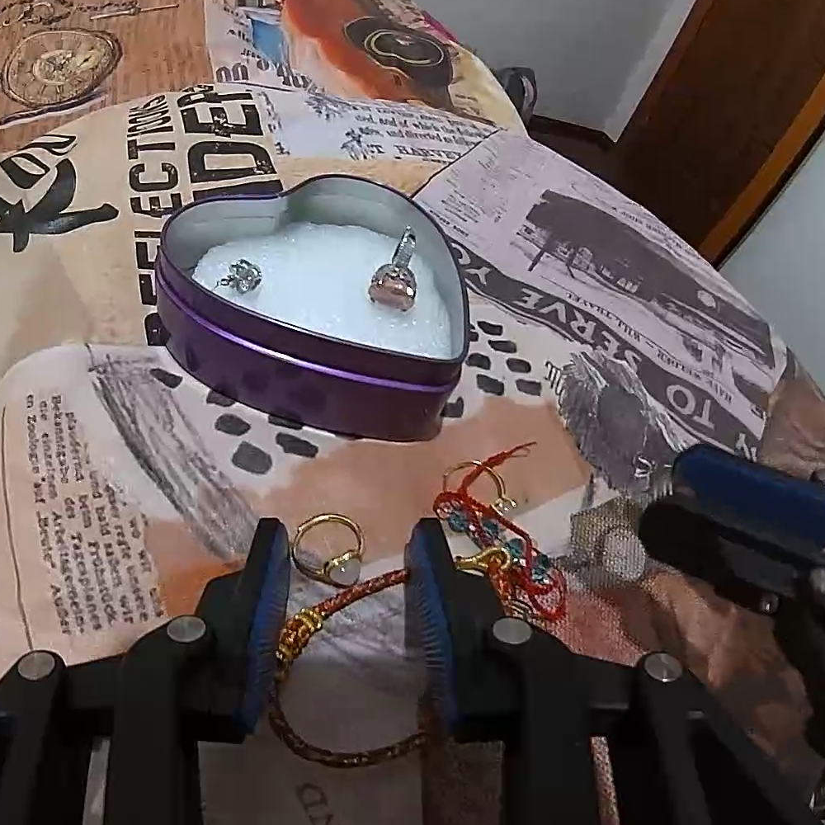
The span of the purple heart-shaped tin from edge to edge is 9.2 cm.
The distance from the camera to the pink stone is 15.7 cm.
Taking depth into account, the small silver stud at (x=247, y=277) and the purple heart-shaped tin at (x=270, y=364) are 3.2 cm apart.
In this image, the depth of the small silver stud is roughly 14.7 cm.
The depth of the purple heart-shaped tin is 13.3 cm.
